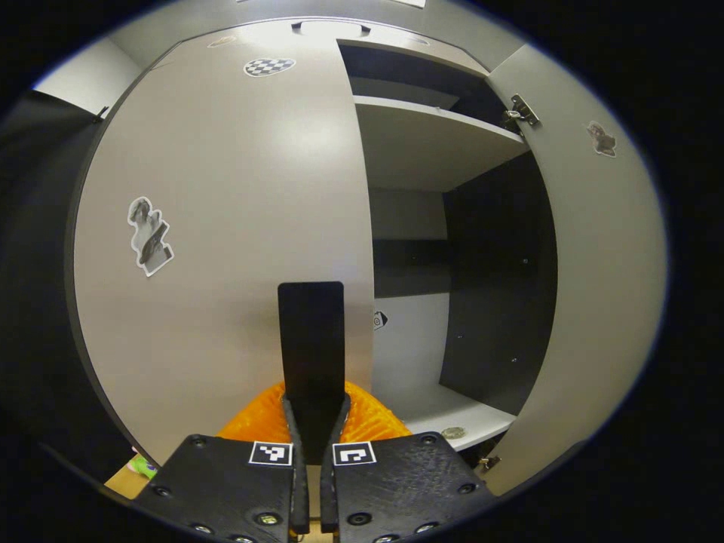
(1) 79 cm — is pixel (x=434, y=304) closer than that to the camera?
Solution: Yes
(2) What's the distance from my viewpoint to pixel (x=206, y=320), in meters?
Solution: About 0.129 m
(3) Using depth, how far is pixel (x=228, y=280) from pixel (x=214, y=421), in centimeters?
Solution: About 13.1 cm
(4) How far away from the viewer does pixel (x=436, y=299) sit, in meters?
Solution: About 0.474 m
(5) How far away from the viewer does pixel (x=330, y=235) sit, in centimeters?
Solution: About 14.9 cm
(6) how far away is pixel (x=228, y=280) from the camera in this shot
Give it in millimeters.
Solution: About 133 mm
